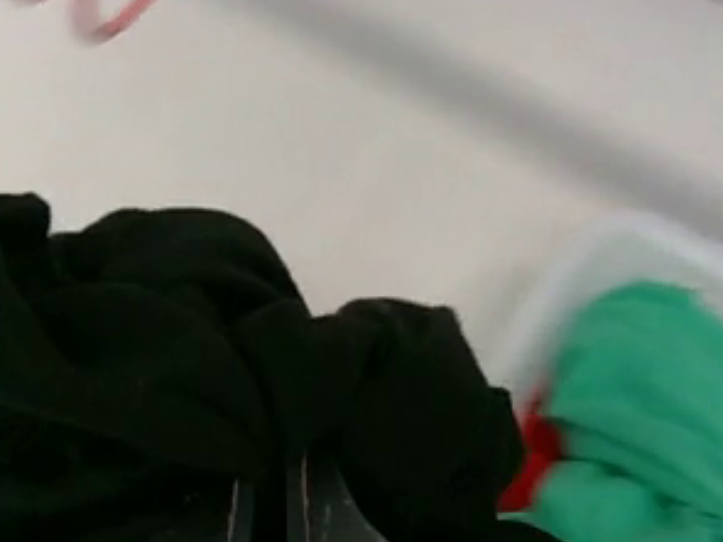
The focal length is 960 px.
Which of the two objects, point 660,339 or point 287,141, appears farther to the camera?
point 287,141

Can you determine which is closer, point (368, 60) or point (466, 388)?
point (466, 388)

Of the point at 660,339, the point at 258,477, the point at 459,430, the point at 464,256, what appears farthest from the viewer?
the point at 464,256

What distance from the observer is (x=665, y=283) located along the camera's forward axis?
492 mm

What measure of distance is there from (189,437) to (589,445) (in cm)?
33.4

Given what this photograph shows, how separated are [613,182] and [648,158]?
3.4 cm

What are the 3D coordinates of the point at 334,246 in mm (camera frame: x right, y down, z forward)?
(-17, -14, 578)

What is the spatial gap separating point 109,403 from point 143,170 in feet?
1.574

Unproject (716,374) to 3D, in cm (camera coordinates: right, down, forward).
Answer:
(16.1, 4.8, 44.8)

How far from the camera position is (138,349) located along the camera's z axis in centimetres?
13.0

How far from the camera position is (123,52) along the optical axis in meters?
0.630

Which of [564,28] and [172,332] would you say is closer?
[172,332]

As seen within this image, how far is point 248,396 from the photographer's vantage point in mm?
125

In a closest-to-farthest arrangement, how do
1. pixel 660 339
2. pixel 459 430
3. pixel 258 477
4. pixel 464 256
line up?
pixel 258 477
pixel 459 430
pixel 660 339
pixel 464 256

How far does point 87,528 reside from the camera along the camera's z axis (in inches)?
5.03

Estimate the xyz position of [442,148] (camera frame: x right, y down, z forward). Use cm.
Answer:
(5.0, -7.7, 62.8)

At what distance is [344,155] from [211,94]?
0.096m

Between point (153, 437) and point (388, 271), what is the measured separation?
0.457m

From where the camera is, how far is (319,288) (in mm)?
563

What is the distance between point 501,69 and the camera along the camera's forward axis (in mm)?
669

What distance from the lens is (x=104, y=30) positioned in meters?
0.637

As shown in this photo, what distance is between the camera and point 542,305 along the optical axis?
457 millimetres

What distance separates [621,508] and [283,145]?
0.320 meters
